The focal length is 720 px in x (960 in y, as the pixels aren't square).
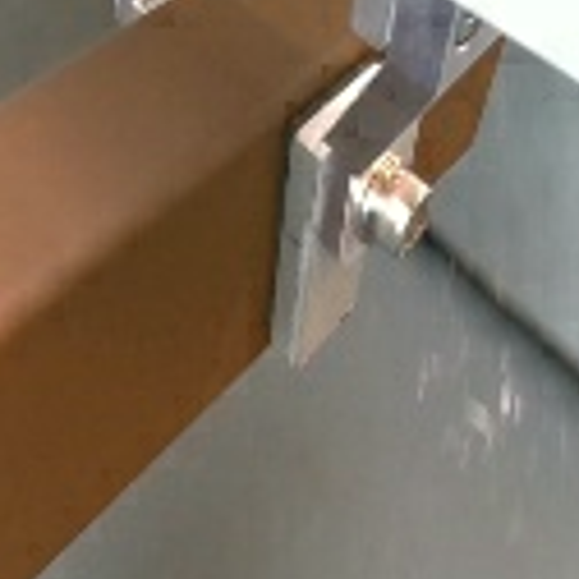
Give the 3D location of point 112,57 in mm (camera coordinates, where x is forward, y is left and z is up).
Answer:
(121, 30, 29)

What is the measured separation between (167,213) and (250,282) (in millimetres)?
30

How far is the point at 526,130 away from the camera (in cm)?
33.1

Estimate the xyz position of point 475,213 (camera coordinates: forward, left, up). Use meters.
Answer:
(0.334, -0.081, 0.024)

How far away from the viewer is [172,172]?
10.8cm

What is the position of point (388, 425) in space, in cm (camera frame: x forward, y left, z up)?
(29.5, -3.9, -4.2)

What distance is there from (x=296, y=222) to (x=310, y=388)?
0.571 feet

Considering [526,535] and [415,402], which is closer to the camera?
[526,535]

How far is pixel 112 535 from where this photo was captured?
25.1cm

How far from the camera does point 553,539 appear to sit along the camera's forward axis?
0.922ft

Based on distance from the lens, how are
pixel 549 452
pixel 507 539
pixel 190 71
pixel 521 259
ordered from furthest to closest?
pixel 521 259
pixel 549 452
pixel 507 539
pixel 190 71

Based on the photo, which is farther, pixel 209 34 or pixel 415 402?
pixel 415 402

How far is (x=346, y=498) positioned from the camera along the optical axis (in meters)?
0.275

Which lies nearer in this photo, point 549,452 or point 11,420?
point 11,420

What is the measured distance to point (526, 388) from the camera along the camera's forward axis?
31.7 centimetres

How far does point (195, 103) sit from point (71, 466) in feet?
0.158

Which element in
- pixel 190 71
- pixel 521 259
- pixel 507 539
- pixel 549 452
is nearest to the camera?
pixel 190 71

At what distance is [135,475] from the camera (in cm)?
13.0

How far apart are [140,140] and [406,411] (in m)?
0.210

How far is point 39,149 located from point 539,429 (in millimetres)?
250

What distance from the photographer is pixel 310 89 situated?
0.121m

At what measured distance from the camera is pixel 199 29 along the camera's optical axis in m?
0.124

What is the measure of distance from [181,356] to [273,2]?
0.049 metres
